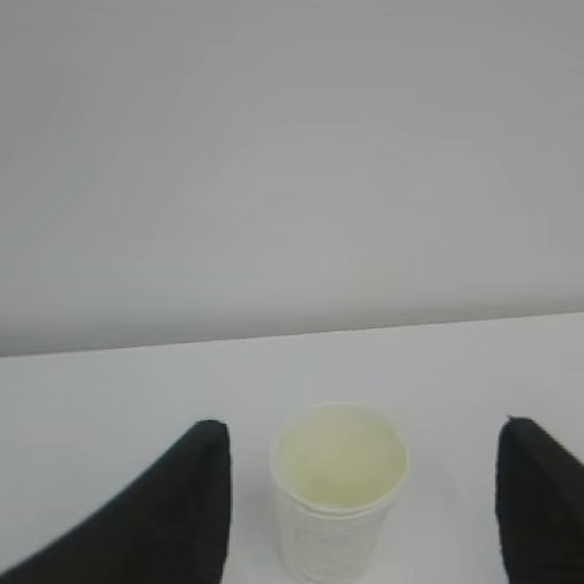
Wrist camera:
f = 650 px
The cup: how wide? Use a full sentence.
To fit around the cup, the fingers should spread 0.060 m.
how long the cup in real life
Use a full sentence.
At full length, the cup measures close to 0.098 m.
